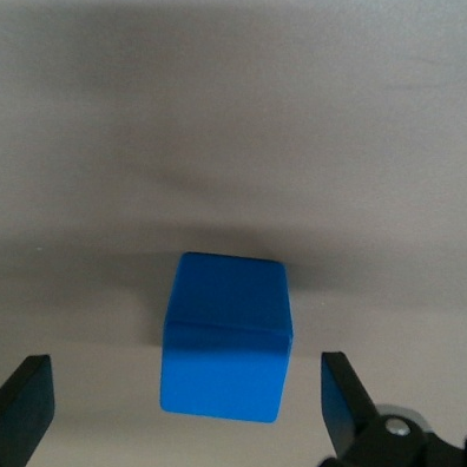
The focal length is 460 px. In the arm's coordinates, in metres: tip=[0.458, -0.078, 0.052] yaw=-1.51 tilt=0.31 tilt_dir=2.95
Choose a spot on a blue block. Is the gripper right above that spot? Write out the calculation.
Blue block: pixel (229, 328)
Spot straight below the gripper: (189, 346)
Gap right in the image ≈ 0.015 m
Gap up in the image ≈ 0.008 m
Image right, in the arm's axes = (cos(yaw), sin(yaw)) = (cos(-1.51), sin(-1.51)) = (0.061, -0.998)
Image up, in the arm's axes = (-sin(yaw), cos(yaw)) = (0.998, 0.061)
Move = gap right × image right + gap up × image up = 0.015 × (0.061, -0.998) + 0.008 × (0.998, 0.061) = (0.009, -0.014) m
New position = tip + move = (0.458, -0.078) + (0.009, -0.014) = (0.467, -0.092) m
Length of the move = √(0.009² + (-0.014)²) = 0.017 m
Lined up (within 0.02 m)? 0.017 < 0.02, so yes
